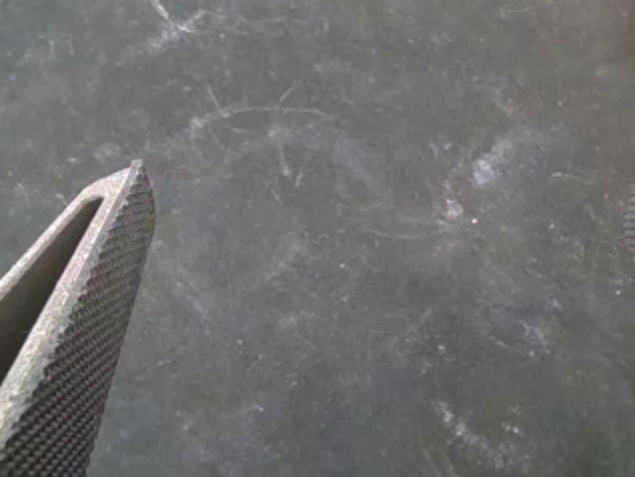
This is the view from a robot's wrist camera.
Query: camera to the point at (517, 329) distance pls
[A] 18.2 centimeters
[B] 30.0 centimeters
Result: [A]
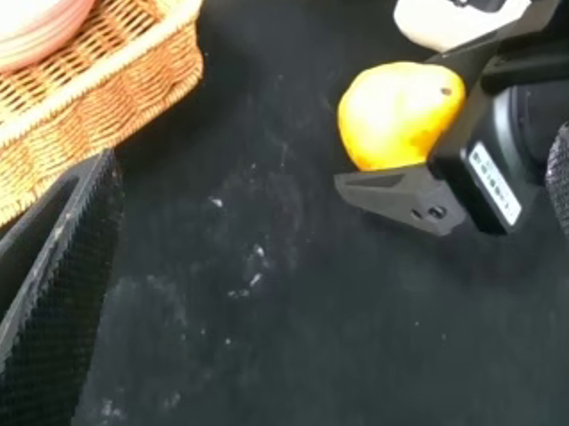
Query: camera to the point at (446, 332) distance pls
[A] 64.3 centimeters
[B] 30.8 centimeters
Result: [B]
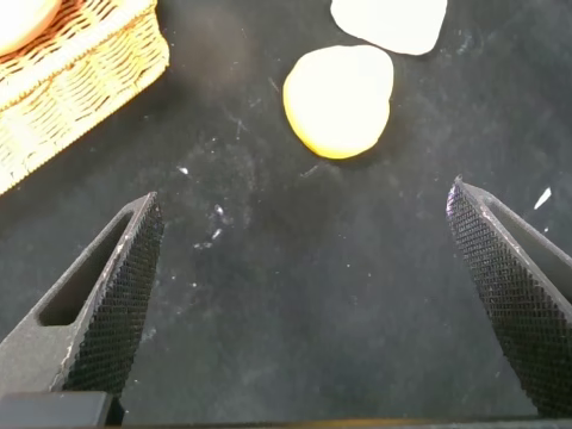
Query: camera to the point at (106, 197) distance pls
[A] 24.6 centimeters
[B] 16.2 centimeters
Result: [A]
